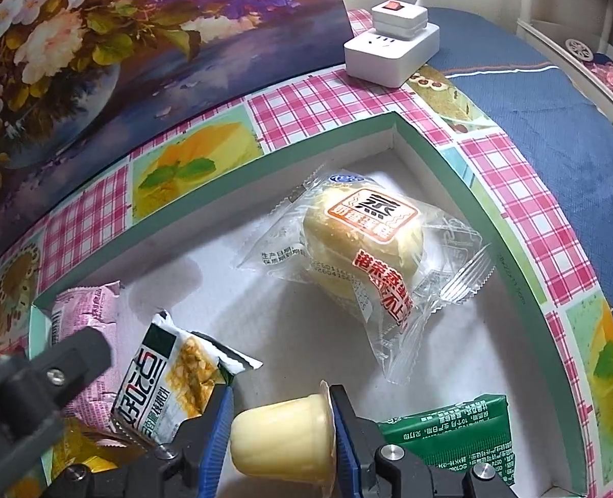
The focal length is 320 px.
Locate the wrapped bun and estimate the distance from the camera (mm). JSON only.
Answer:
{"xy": [364, 242], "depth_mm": 112}

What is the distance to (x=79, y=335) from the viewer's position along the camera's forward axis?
0.284 feet

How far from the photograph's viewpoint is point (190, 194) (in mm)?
172

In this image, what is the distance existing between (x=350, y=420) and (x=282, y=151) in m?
0.141

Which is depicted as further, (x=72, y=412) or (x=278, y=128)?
(x=278, y=128)

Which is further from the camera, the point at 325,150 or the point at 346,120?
the point at 346,120

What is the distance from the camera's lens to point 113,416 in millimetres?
123

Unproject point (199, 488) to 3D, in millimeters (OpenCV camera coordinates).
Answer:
(-25, 56, 55)

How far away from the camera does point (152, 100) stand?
23.7cm

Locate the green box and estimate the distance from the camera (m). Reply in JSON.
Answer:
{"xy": [453, 436], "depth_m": 0.097}

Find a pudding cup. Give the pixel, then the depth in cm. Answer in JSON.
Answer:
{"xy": [285, 443], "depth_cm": 8.8}

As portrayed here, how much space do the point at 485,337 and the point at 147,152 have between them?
29.6cm

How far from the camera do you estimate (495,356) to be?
0.128 meters

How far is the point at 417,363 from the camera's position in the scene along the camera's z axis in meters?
0.134

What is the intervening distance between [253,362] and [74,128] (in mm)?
276

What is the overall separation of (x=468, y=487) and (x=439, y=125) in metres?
0.218

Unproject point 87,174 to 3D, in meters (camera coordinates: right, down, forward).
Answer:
(-0.219, -0.088, 0.260)

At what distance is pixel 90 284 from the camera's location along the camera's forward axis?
0.593 ft

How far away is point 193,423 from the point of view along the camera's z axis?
79 mm

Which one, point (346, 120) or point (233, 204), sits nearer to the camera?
point (233, 204)
